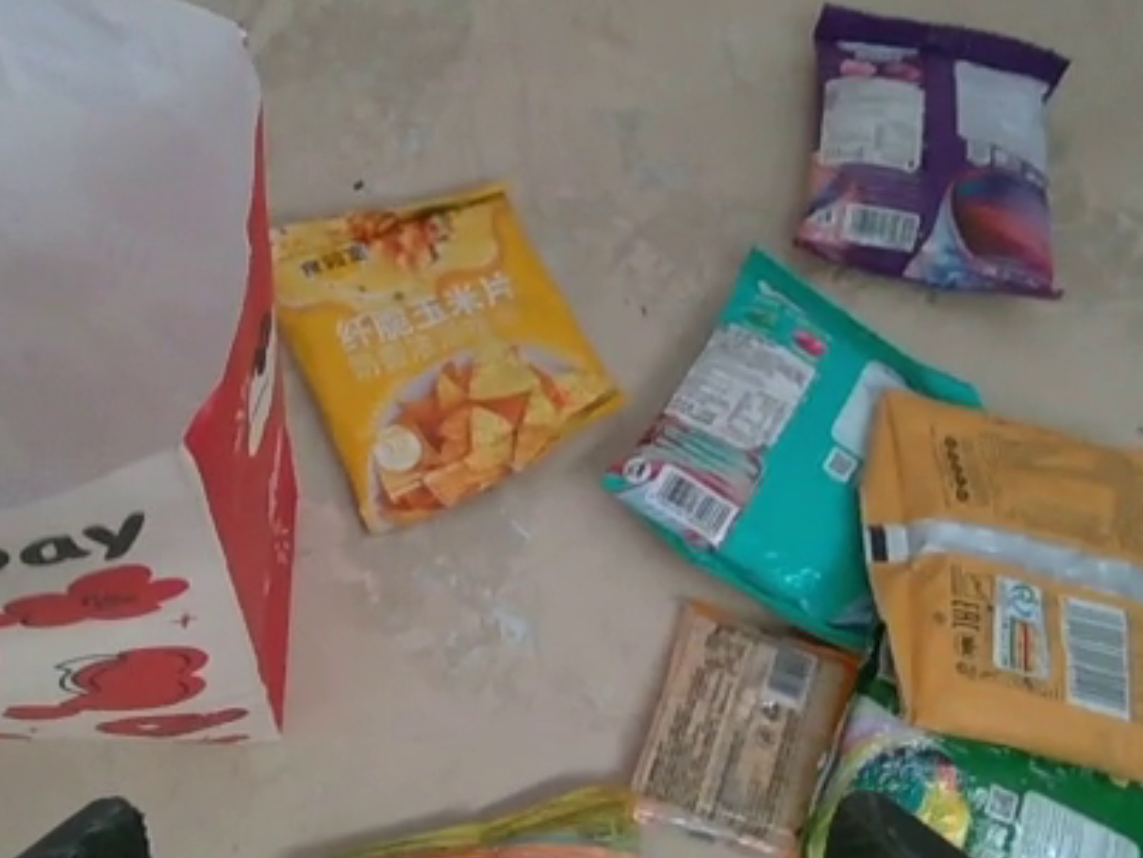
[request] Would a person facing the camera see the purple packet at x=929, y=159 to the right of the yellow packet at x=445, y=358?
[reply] no
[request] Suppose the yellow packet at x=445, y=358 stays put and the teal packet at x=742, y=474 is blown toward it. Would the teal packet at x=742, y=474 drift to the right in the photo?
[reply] no
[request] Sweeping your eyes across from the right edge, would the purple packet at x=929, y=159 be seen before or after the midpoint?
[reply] before
